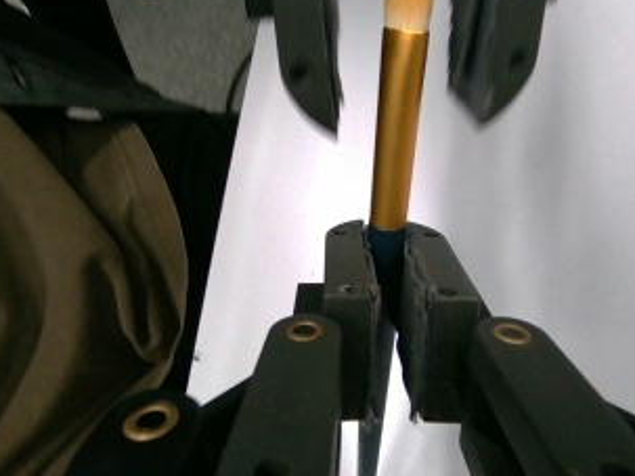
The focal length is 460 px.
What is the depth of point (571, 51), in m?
0.22
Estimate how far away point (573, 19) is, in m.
0.23
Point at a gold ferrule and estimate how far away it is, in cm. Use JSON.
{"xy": [405, 45], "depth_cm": 7.2}
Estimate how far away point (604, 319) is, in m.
0.18
